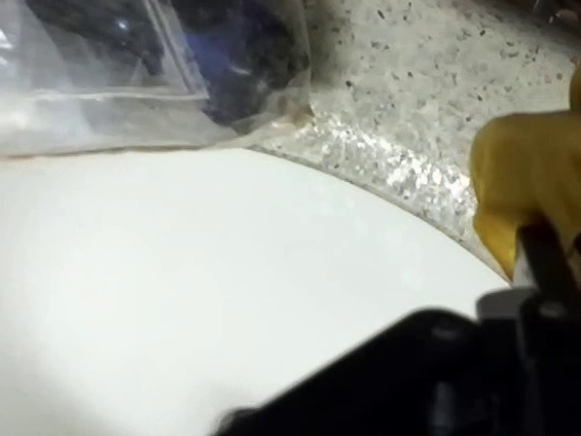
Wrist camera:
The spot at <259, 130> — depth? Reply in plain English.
The spot at <259, 130> is at a depth of 285 mm.
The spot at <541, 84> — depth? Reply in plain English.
The spot at <541, 84> is at a depth of 304 mm.
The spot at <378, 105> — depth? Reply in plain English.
The spot at <378, 105> is at a depth of 326 mm.
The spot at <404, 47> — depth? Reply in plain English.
The spot at <404, 47> is at a depth of 314 mm.
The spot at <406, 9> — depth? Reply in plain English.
The spot at <406, 9> is at a depth of 307 mm.
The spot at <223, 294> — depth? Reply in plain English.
The spot at <223, 294> is at a depth of 433 mm.
